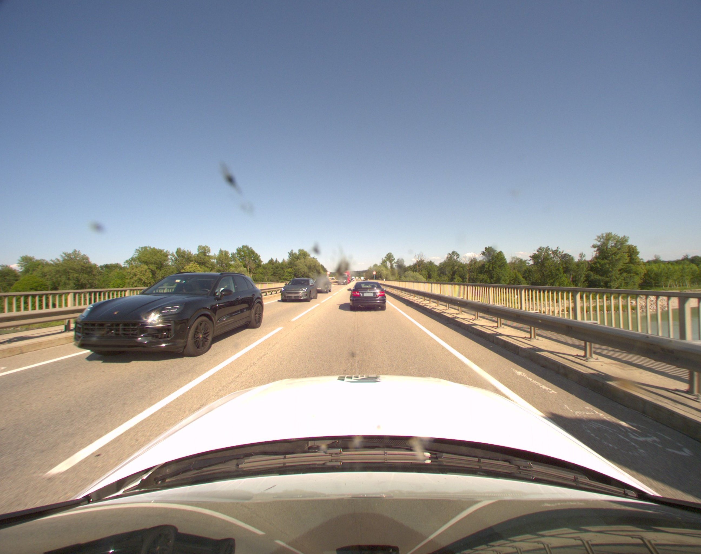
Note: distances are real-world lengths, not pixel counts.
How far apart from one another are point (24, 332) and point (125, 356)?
183 inches

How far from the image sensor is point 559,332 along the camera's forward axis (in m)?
4.40

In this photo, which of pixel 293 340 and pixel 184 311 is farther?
pixel 293 340

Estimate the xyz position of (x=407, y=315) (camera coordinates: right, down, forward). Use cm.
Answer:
(219, 165, 1094)

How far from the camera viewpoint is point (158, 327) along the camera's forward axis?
15.3 ft

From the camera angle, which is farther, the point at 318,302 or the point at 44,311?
the point at 318,302

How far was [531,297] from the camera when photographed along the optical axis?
289 inches

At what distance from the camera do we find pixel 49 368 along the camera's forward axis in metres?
4.57

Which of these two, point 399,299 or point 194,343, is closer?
point 194,343

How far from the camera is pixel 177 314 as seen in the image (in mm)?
4912

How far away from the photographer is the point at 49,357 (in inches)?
204

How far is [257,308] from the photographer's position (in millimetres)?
8124

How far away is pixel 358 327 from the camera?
822 cm

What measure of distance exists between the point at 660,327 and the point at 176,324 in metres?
8.21

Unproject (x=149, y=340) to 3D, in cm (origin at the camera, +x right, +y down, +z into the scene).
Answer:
(-363, 114, 461)

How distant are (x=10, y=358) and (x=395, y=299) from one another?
17226 mm

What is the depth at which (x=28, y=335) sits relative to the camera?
255 inches

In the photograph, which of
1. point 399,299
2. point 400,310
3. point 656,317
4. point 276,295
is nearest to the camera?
point 656,317

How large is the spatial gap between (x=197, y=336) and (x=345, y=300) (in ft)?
45.5

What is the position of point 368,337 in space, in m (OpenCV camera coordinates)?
(0.34, 1.62, 6.92)

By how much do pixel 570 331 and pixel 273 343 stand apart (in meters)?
5.83

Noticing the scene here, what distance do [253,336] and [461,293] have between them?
30.9 feet

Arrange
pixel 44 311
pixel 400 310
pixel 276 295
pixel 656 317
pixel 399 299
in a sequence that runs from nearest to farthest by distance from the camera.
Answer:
pixel 656 317 → pixel 44 311 → pixel 400 310 → pixel 399 299 → pixel 276 295
